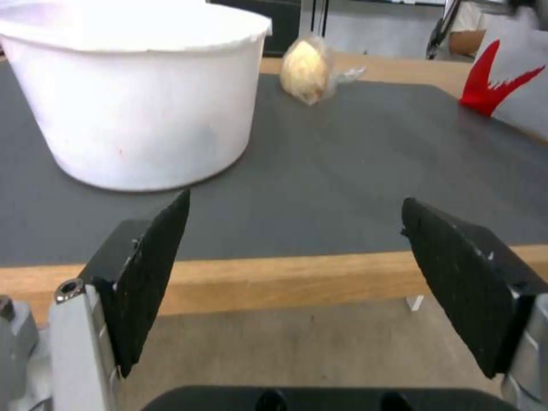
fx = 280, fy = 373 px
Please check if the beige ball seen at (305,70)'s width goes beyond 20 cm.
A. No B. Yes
A.
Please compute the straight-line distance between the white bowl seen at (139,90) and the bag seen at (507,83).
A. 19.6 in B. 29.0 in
A.
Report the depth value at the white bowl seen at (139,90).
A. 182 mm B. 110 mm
A.
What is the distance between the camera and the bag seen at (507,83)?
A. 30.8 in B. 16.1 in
B.
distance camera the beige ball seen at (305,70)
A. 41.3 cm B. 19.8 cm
A.
